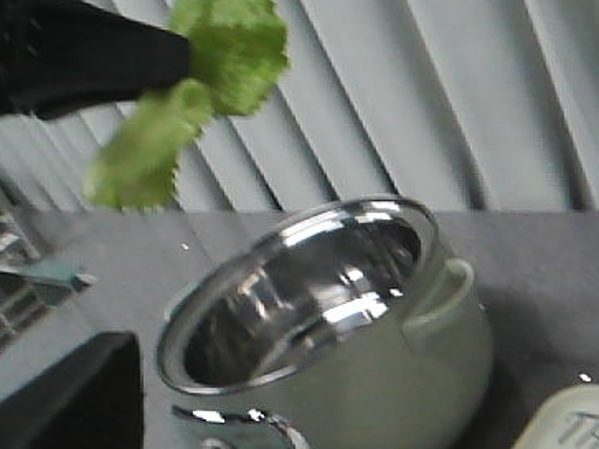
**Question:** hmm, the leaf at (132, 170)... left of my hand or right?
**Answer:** I'm going with left.

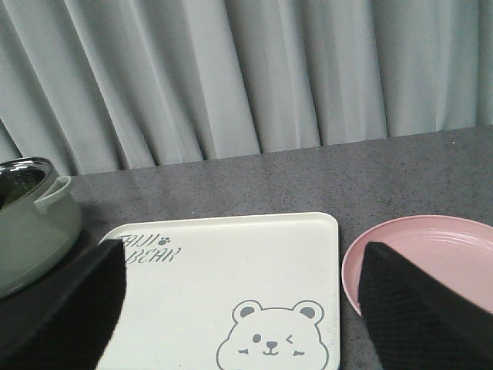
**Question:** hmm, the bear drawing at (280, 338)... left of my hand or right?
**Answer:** I'm going with right.

